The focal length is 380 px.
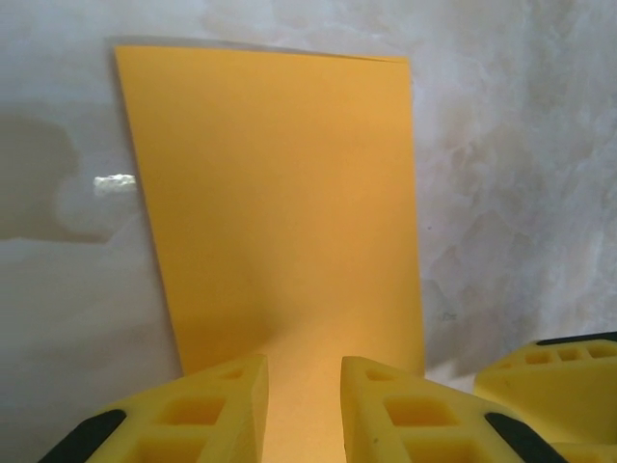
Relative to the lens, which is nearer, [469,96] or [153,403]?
[153,403]

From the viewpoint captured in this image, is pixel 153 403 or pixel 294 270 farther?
pixel 294 270

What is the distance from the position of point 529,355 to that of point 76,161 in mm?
175

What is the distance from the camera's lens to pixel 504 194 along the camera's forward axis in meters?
0.180

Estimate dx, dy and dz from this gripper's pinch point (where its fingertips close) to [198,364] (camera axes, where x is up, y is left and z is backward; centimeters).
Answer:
(0.1, 2.8, -0.4)

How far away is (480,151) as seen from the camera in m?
0.163

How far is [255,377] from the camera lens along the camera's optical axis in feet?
0.252

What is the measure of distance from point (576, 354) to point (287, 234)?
129 mm

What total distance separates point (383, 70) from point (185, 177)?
0.074 meters

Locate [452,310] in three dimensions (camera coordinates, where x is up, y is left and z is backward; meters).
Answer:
(-0.033, -0.066, -0.166)

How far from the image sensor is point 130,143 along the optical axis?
0.269 feet

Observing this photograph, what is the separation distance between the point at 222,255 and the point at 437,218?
9.2 cm

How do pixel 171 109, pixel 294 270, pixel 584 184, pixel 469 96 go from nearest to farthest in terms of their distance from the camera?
pixel 171 109, pixel 294 270, pixel 469 96, pixel 584 184

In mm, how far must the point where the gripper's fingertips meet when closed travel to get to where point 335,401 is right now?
45

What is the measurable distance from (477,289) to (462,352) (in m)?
0.030

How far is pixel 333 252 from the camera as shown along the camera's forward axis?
0.395ft

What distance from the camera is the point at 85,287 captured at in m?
0.081

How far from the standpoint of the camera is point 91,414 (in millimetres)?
85

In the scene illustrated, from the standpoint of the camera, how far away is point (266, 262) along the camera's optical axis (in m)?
0.106

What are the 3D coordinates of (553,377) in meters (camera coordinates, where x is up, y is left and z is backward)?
(-0.055, -0.097, -0.145)

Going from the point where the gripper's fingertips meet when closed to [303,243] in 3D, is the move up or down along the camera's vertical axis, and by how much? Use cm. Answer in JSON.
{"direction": "up", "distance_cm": 3.2}

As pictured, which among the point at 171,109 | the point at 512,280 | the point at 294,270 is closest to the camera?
the point at 171,109

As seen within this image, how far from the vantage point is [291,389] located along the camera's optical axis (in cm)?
11.8

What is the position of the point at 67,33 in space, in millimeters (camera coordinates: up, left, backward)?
(39, 45, -73)

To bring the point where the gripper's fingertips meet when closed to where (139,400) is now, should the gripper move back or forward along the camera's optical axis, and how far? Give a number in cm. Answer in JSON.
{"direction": "back", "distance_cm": 2.7}

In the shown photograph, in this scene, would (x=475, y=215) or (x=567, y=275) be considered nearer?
(x=475, y=215)

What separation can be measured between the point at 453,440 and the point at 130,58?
93 millimetres
